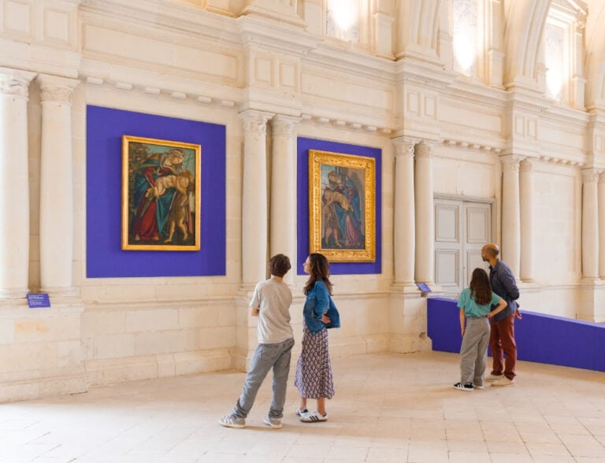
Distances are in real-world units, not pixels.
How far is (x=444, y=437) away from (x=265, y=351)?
5.96 feet

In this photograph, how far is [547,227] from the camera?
46.1 feet

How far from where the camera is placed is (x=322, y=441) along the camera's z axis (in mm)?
5426

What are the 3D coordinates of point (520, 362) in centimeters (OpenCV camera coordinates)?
(341, 205, 954)

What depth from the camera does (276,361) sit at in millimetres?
5742

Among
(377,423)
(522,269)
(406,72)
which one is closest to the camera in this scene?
(377,423)

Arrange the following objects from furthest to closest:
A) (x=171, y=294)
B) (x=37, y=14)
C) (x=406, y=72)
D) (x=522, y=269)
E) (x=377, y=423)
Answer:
(x=522, y=269) > (x=406, y=72) > (x=171, y=294) > (x=37, y=14) > (x=377, y=423)

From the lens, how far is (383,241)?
10992 millimetres

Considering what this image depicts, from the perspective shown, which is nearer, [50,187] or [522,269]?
[50,187]

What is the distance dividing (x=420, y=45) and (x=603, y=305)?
825 cm

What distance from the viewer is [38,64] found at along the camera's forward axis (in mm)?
7250

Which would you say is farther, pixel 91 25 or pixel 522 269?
pixel 522 269

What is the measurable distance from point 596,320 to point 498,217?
13.4ft

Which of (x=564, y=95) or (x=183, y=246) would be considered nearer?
(x=183, y=246)

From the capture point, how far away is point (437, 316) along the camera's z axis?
10852mm

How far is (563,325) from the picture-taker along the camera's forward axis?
9.07 m

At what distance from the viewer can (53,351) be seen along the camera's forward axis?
724cm

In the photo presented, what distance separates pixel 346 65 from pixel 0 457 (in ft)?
25.5

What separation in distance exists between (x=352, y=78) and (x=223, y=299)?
4.42m

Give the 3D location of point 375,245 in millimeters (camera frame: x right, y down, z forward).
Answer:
(1299, 246, 10859)

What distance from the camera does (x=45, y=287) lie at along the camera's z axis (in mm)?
7344

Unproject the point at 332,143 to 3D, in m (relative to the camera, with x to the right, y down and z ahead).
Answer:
(0.52, -1.50, 10.38)

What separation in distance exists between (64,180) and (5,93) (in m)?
1.18
